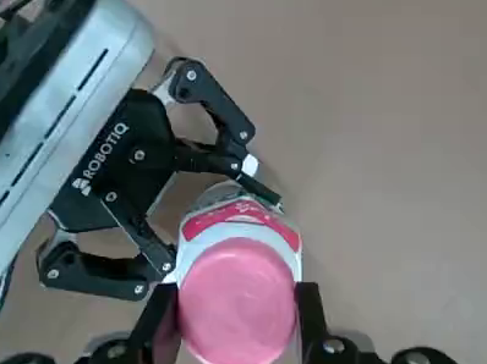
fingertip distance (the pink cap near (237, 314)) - 13 mm
